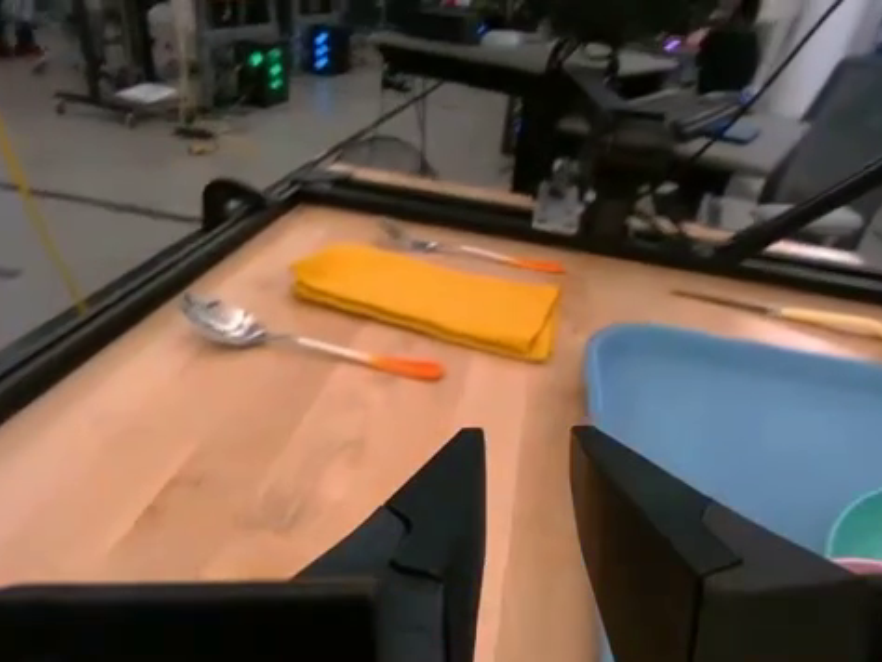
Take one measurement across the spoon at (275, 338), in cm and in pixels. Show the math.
Physical size ≈ 18.5 cm
Edges: (185, 312), (425, 381)
Size in the image = √((425 − 185)² + (381 − 312)²) = 250 px
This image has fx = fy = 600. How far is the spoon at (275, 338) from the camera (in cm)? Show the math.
Depth = focal length × physical size ÷ size in the image = 600 × 18.5 ÷ 250 = 44.4 cm
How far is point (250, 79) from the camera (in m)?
4.376
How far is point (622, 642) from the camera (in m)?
0.081
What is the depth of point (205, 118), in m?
4.114
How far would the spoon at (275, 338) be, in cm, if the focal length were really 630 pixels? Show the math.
Depth = focal length × physical size ÷ size in the image = 630 × 18.5 ÷ 250 = 46.6 cm
